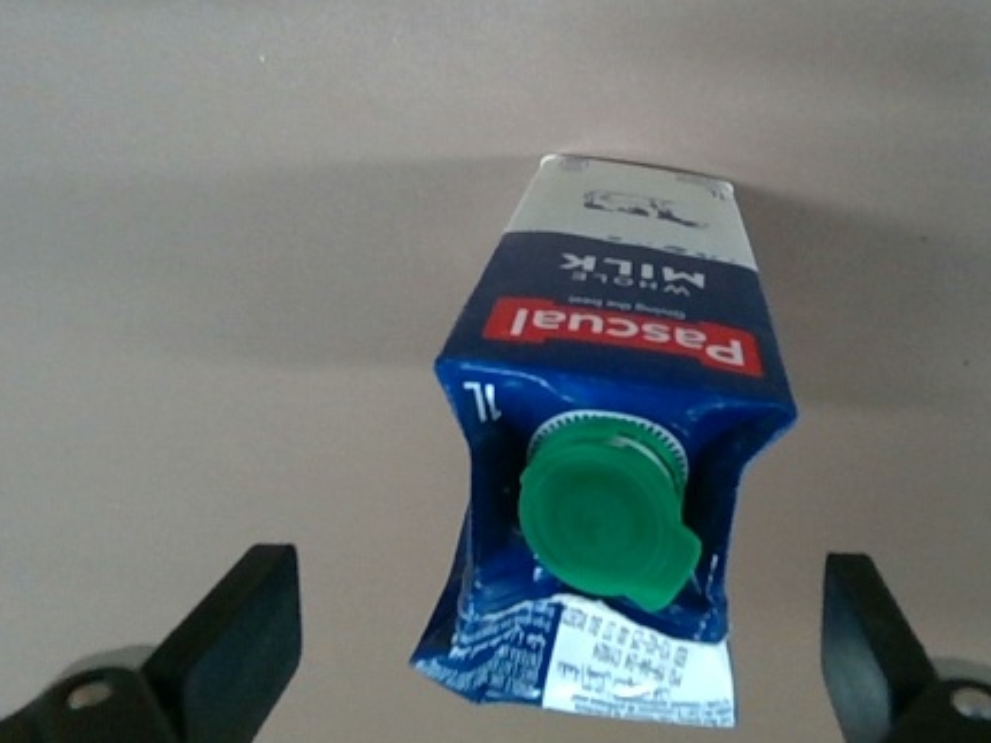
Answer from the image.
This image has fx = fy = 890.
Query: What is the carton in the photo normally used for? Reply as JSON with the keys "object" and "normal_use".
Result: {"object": "milk carton", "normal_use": "storing and pouring milk"}
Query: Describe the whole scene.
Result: A blue and white Pascual carton stands on a plain beige-grey surface, seen from above with its green cap facing the camera. Its printed text appears upside down, and soft shadows fall on either side of it. Two dark gripper fingers reach in from the lower left and lower right corners.
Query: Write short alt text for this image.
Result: A carton of Pascual whole milk with a green cap, seen from above between two dark gripper fingers.
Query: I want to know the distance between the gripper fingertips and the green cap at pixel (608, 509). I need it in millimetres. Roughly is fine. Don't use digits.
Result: Twenty millimetres
